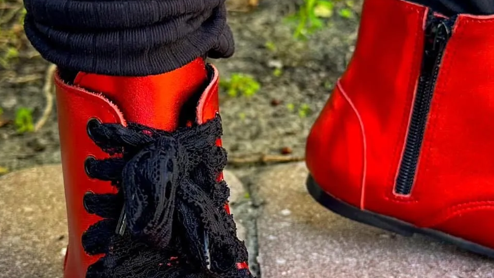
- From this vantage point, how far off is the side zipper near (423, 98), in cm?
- Close to 51.7 cm.
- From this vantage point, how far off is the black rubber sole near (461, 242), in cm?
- Close to 53.4 cm.
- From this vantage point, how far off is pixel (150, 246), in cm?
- Close to 42.9 cm.
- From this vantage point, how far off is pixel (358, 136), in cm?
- Close to 53.6 cm.
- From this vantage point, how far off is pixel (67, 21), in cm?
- Close to 41.1 cm.
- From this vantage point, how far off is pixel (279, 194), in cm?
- Close to 60.1 cm.
